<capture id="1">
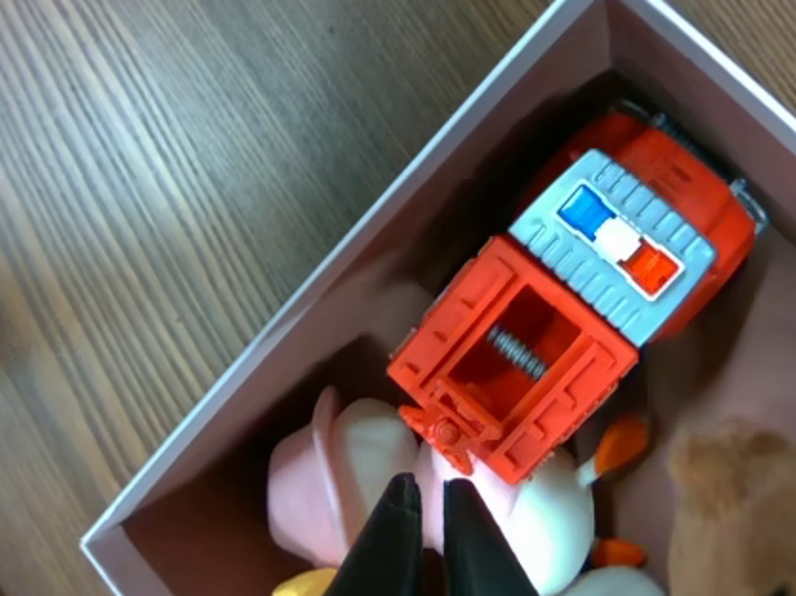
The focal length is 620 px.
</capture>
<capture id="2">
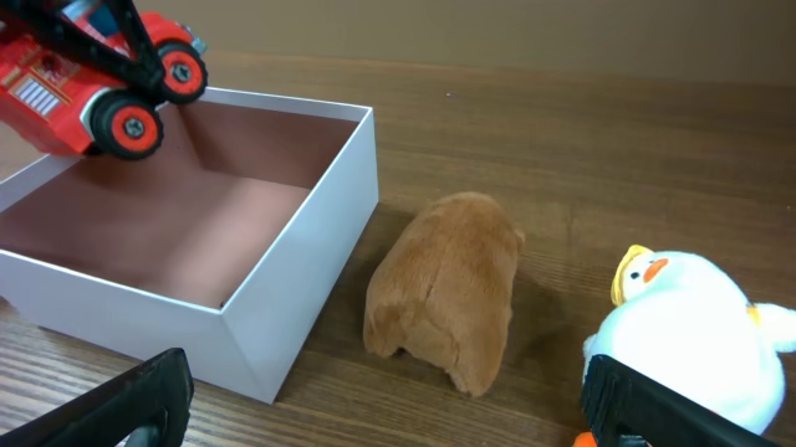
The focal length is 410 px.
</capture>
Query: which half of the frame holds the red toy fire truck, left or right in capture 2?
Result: left
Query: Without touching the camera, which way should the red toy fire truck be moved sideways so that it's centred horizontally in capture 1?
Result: left
